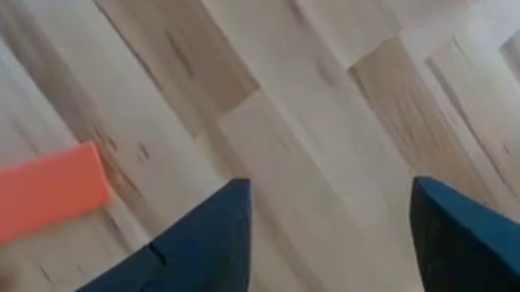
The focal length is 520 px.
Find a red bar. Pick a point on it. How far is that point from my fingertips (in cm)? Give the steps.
Where the fingertips would meet: at (337, 198), depth ≈ 10.9 cm
Red bar: at (27, 197), depth ≈ 22.3 cm
Ahead = object depth − fingertip depth = 22.3 − 10.9 = 11.4 cm
Right of the fingertips ≈ -12.3 cm
Down from the fingertips ≈ 1.9 cm
Distance = √(ahead² + right² + down²) = √(11.4² + (-12.3)² + 1.9²) = 16.9 cm
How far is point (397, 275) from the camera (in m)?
0.285
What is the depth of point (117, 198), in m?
0.247
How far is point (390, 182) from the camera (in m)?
0.288
